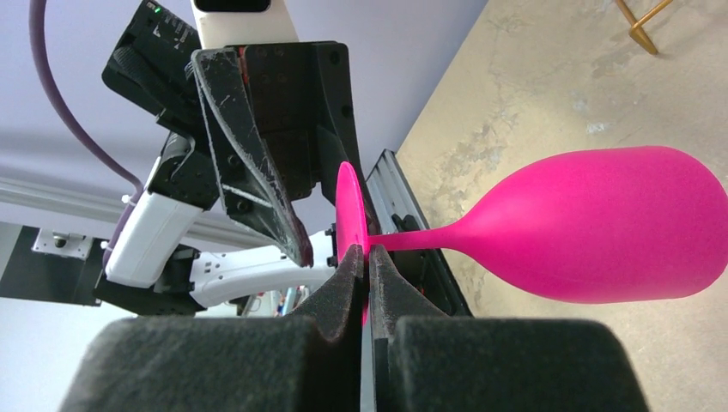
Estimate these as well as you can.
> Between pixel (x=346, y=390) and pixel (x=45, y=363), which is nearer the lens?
pixel (x=346, y=390)
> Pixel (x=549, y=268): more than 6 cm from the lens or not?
yep
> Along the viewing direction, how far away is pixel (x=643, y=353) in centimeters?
29.5
